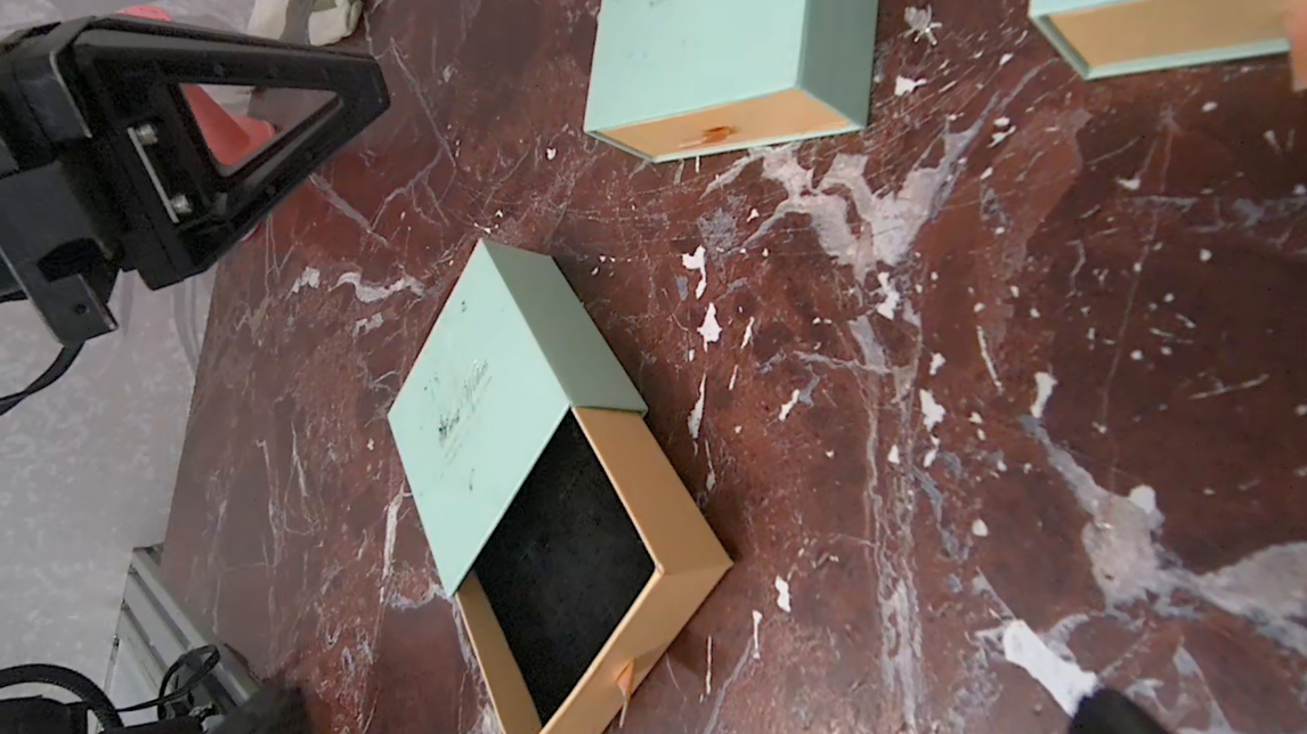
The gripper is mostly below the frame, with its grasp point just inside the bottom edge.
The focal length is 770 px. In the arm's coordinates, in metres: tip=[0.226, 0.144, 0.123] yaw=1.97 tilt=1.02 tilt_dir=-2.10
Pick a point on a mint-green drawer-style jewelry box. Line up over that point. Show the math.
Mint-green drawer-style jewelry box: pixel (492, 398)
Spot straight below the gripper: (1041, 632)
Offset right in the picture: about -0.172 m
Offset up in the picture: about 0.062 m
Picture right, in the arm's axes = (cos(yaw), sin(yaw)) = (cos(1.97), sin(1.97)) = (-0.389, 0.921)
Picture up, in the arm's axes = (-sin(yaw), cos(yaw)) = (-0.921, -0.389)
Move = offset right * picture right + offset up * picture up = -0.172 * (-0.389, 0.921) + 0.062 * (-0.921, -0.389) = (0.010, -0.183) m
New position = tip + move = (0.226, 0.144) + (0.010, -0.183) = (0.236, -0.039) m
Distance to move = sqrt(0.010^2 + (-0.183)^2) = 0.183 m
Lined up before the move (within 0.02 m)? 0.183 >= 0.02, so no
